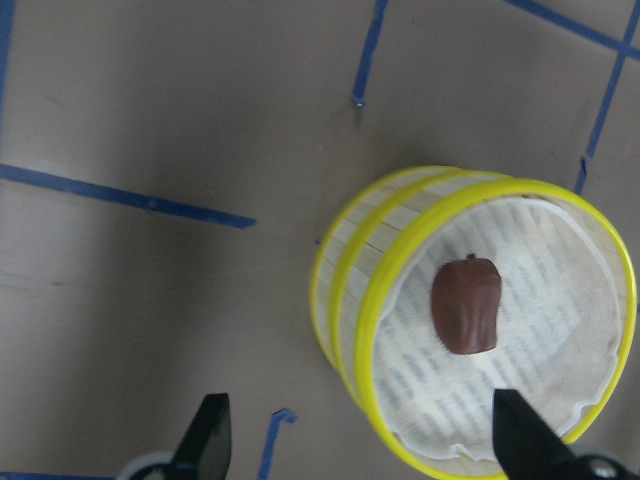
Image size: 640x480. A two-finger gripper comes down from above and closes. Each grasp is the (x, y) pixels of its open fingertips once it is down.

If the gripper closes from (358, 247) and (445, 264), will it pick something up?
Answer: No

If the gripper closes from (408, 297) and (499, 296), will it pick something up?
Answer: Yes

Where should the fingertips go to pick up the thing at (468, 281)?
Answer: [[406, 299], [505, 283]]

